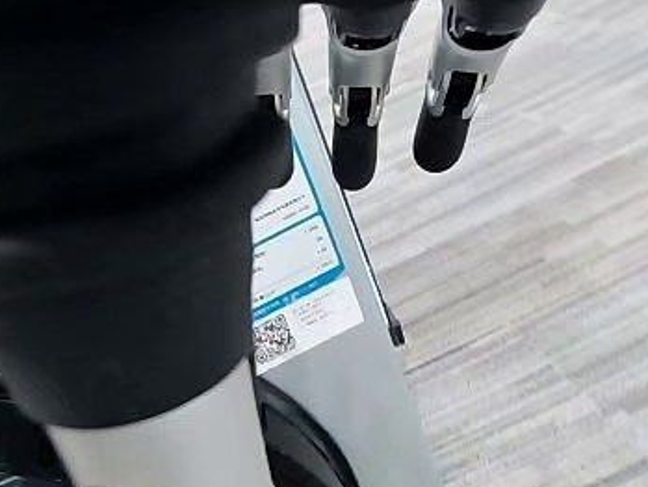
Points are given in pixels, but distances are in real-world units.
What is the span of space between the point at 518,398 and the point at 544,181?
0.587 m

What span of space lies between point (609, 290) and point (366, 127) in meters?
0.886

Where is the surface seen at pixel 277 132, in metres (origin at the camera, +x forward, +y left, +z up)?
(0.080, 0.006, 0.014)

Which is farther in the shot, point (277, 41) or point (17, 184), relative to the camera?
point (277, 41)

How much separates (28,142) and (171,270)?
0.71 inches

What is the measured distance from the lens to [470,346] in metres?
0.951

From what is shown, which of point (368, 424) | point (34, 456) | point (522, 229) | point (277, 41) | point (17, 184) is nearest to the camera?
point (17, 184)

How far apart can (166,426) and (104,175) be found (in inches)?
1.48

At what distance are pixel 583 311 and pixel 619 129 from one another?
58.0 centimetres

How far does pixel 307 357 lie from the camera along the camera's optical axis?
0.315 meters

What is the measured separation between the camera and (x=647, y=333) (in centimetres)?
85.8

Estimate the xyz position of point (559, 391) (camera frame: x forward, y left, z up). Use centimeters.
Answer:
(82.3, -33.1, -20.9)

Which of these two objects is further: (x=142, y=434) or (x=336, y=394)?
(x=336, y=394)

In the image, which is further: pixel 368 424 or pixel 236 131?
pixel 368 424

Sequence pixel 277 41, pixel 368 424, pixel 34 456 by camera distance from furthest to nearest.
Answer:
1. pixel 368 424
2. pixel 34 456
3. pixel 277 41

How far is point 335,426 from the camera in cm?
34.0

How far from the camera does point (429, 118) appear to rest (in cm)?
18.1

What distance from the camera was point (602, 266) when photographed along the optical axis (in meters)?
1.002

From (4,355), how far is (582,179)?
1298 mm

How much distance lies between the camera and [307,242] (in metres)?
0.291

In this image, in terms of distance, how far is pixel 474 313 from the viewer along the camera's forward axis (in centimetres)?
101.2

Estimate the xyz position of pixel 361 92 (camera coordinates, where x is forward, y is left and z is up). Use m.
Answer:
(0.175, -0.010, 0.042)

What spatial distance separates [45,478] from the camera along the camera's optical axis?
0.922ft
